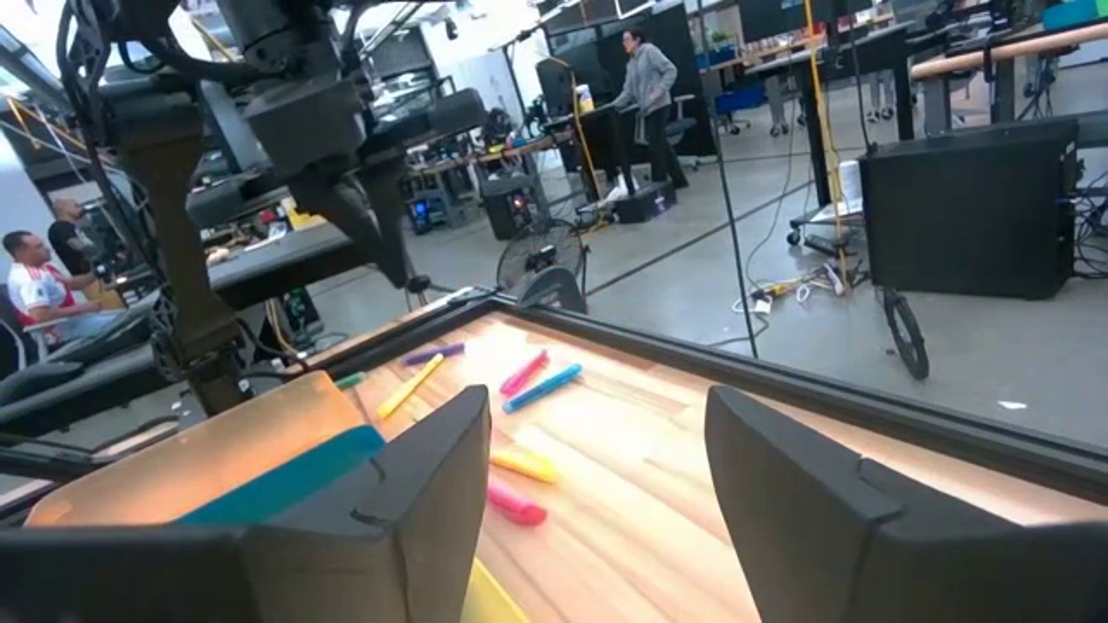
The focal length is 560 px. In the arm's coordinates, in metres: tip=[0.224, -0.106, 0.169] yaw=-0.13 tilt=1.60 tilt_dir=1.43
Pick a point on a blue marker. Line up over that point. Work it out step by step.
Blue marker: at (566, 374)
Spot straight below the gripper: below the picture
Offset right in the picture ≈ -0.042 m
Offset up in the picture ≈ 0.402 m
Picture right, in the arm's axes = (cos(yaw), sin(yaw)) = (cos(-0.13), sin(-0.13)) = (0.992, -0.130)
Picture up, in the arm's axes = (-sin(yaw), cos(yaw)) = (0.130, 0.992)
Move = offset right * picture right + offset up * picture up = -0.042 * (0.992, -0.130) + 0.402 * (0.130, 0.992) = (0.011, 0.404) m
New position = tip + move = (0.224, -0.106) + (0.011, 0.404) = (0.235, 0.298) m
Length of the move = sqrt(0.011^2 + 0.404^2) = 0.404 m
Lined up before the move (within 0.02 m)? 0.404 >= 0.02, so no
